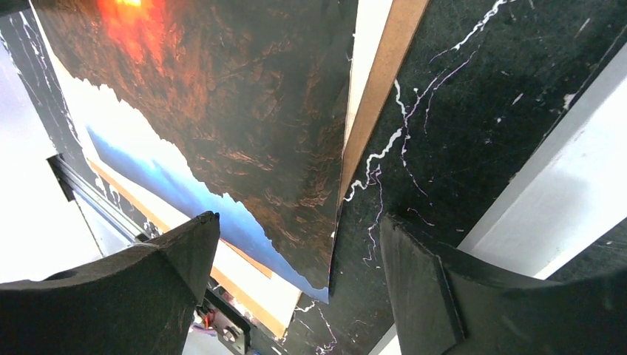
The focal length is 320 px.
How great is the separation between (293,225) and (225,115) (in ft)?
0.245

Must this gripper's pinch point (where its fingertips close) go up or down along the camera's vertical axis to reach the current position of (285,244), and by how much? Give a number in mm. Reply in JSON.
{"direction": "down", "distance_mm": 24}

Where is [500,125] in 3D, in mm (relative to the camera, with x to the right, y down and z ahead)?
(61, -18, 104)

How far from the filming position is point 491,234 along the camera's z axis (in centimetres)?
12.5

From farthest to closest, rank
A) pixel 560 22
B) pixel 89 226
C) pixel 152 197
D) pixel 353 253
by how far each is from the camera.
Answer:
pixel 89 226 > pixel 152 197 > pixel 353 253 > pixel 560 22

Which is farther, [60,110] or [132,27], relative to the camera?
[60,110]

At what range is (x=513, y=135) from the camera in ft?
0.339

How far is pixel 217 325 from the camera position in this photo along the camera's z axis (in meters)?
0.395

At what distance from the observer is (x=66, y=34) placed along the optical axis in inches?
9.83

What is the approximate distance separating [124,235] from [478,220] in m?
0.483

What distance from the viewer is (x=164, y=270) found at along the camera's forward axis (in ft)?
0.309

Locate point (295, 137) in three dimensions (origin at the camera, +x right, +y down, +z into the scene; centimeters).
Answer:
(-0.9, -2.1, 15.7)

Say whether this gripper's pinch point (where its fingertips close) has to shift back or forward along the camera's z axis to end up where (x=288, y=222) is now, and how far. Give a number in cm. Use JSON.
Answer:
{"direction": "forward", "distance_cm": 4.7}

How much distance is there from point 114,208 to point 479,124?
45.4 cm

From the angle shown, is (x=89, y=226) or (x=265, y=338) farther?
(x=89, y=226)

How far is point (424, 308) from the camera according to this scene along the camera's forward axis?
92 mm

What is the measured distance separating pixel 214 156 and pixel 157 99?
5.6 centimetres

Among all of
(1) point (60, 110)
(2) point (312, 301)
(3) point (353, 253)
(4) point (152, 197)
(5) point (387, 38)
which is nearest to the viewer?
(5) point (387, 38)

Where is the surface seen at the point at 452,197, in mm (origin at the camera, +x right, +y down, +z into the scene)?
(55, 7, 127)

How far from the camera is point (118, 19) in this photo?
19.6 cm

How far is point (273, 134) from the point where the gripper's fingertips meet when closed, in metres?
0.046

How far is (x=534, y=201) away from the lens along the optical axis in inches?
4.31

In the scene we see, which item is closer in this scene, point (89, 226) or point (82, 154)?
point (82, 154)

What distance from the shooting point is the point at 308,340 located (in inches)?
10.49

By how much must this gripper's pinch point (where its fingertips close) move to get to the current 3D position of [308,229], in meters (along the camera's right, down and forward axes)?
(0.005, 0.011, 0.038)

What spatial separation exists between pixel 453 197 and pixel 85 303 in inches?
4.74

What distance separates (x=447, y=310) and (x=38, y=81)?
459 mm
